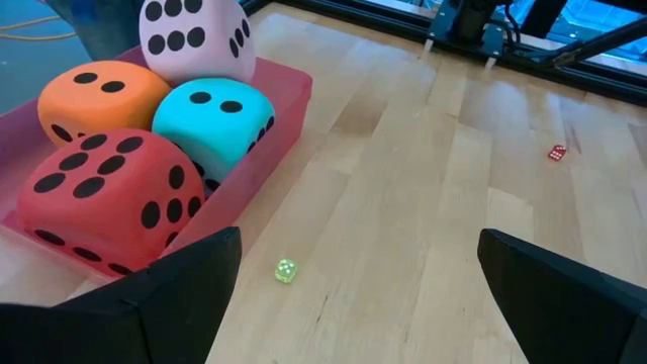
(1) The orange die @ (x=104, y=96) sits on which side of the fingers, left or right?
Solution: Left
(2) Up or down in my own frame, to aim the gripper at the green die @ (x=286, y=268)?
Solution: Down
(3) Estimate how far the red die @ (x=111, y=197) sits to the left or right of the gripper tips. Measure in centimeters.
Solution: 13.2 centimeters left
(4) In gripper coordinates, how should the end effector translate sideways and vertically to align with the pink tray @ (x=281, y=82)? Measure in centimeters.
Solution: 5.7 centimeters left, then 4.0 centimeters up
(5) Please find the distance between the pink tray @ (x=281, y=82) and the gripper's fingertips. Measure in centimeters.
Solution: 26.2 centimeters
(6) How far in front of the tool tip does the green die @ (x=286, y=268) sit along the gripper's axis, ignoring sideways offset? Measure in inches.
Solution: 5.0 inches
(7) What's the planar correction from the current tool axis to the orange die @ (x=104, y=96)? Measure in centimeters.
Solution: 18.1 centimeters left, then 3.5 centimeters up
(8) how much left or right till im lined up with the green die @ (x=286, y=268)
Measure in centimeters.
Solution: 4.2 centimeters left
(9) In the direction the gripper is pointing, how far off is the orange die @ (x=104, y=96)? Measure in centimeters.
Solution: 16.1 centimeters
